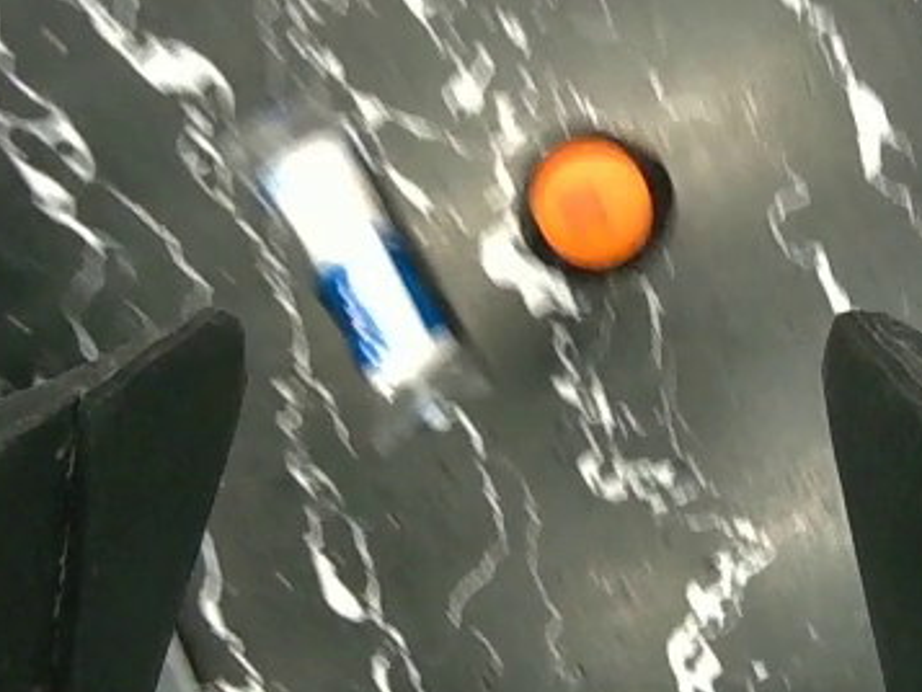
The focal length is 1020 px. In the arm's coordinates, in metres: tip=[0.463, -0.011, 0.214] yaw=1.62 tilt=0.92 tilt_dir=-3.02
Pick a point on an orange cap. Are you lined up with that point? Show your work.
Orange cap: pixel (590, 189)
Spot straight below the gripper: (596, 282)
Gap right in the picture ≈ 0.003 m
Gap up in the picture ≈ 0.026 m
Picture right, in the arm's axes = (cos(yaw), sin(yaw)) = (cos(1.62), sin(1.62)) = (-0.049, 0.999)
Picture up, in the arm's axes = (-sin(yaw), cos(yaw)) = (-0.999, -0.049)
Move = gap right * picture right + gap up * picture up = 0.003 * (-0.049, 0.999) + 0.026 * (-0.999, -0.049) = (-0.026, 0.002) m
New position = tip + move = (0.463, -0.011) + (-0.026, 0.002) = (0.437, -0.009) m
Distance to move = sqrt((-0.026)^2 + 0.002^2) = 0.026 m
Lined up (within 0.02 m)? 0.026 >= 0.02, so no
